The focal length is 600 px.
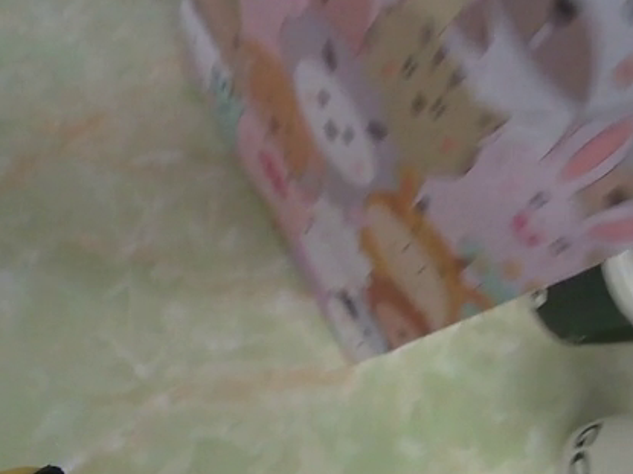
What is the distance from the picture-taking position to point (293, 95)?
247mm

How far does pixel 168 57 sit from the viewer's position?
37.1 centimetres

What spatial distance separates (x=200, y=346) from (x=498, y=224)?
0.663 ft

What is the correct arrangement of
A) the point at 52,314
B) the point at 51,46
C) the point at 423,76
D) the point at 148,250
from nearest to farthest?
the point at 423,76, the point at 52,314, the point at 148,250, the point at 51,46

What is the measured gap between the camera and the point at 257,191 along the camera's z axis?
13.99 inches

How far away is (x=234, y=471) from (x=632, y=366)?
0.870 ft

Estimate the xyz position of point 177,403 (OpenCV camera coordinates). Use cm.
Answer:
(-7.2, 8.7, 31.1)

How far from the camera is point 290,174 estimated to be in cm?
29.2

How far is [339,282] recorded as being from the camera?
29.9cm

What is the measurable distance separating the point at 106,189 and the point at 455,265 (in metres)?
0.22

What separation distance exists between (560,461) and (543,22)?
30.5 cm

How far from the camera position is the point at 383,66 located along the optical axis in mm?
182

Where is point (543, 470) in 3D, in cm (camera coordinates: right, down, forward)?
(13.7, 14.1, 34.5)

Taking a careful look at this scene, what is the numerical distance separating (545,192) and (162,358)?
0.23 m

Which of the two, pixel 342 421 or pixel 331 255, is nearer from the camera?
pixel 331 255

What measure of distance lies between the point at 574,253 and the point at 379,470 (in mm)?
219

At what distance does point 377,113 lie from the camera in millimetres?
197

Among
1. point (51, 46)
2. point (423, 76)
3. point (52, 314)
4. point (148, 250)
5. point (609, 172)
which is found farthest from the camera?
point (51, 46)

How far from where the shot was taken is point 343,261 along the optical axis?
28.0 centimetres

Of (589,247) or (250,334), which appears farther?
(250,334)

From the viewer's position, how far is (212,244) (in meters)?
0.34

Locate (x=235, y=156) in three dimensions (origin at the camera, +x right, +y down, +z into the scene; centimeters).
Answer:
(-4.7, -4.7, 35.8)

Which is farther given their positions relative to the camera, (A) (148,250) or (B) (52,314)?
(A) (148,250)
